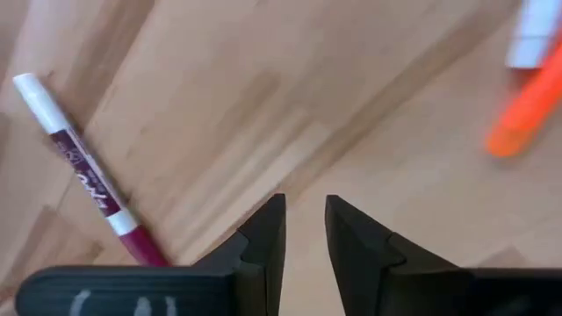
To carry the orange marker @ <529, 110> over to the magenta marker @ <137, 240>, should the arm head toward the left side of the frame?
Yes.
In a y-up frame laid over the photo, is the y component of the offset vector from the magenta marker @ <137, 240> toward the orange marker @ <529, 110> negative or positive?
Positive.
From the camera's view, which side of the orange marker @ <529, 110>, right or left, is nearer to the gripper?
Left.
